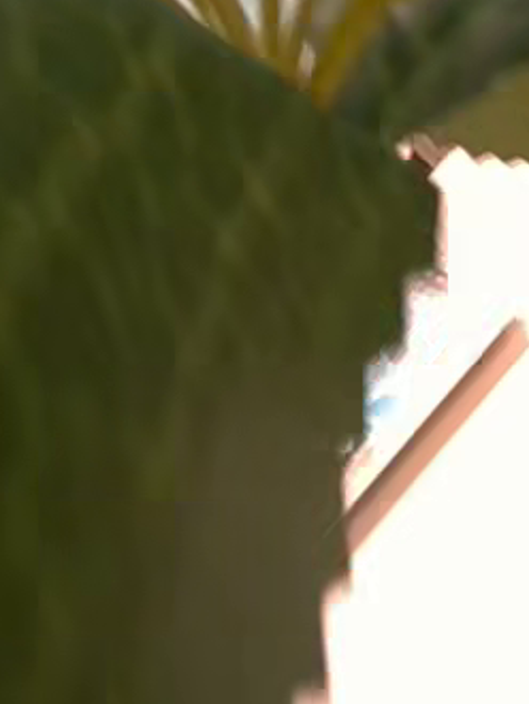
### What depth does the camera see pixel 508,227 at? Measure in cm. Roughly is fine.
76 centimetres or so.

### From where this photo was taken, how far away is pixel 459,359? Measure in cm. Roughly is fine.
Its depth is about 65 centimetres.

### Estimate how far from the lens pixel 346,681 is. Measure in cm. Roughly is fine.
It's 55 centimetres away.

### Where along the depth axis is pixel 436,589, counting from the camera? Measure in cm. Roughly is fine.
Depth: 54 centimetres.

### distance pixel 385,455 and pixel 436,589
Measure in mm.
~127 millimetres

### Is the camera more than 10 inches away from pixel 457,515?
yes

